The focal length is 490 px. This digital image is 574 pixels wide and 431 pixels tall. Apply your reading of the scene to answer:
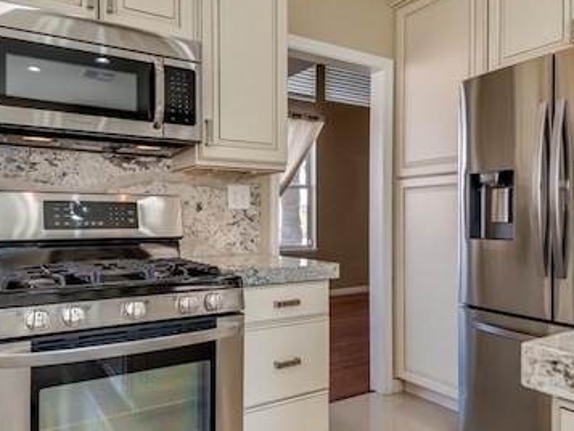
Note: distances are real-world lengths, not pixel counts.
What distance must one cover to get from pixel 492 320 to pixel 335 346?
2.16 meters

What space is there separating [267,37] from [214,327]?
1.34 m

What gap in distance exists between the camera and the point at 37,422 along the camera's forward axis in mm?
1337

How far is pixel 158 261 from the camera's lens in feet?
6.42

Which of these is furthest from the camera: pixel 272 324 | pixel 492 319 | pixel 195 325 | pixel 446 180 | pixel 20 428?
pixel 446 180

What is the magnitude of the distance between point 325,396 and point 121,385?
91cm

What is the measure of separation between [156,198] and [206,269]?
591mm

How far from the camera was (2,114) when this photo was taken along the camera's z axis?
157cm

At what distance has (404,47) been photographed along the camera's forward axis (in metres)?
3.18

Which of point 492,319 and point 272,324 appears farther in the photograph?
point 492,319

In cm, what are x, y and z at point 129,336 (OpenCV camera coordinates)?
(-49, 37, 147)

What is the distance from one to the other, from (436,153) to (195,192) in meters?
1.47

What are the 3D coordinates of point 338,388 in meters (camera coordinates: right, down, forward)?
(0.34, 1.17, 3.31)

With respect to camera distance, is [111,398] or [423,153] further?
[423,153]

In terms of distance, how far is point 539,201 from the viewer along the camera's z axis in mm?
2145

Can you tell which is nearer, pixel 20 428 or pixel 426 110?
pixel 20 428

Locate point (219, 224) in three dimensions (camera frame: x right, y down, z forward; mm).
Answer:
(-344, 46, 2435)

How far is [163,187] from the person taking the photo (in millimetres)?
2256

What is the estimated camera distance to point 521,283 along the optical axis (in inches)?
87.3

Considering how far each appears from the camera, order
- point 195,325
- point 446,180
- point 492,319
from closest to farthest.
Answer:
point 195,325 → point 492,319 → point 446,180

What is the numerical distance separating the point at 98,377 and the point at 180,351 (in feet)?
0.87

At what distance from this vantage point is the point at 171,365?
1568 mm

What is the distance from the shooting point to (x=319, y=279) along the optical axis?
6.65 ft
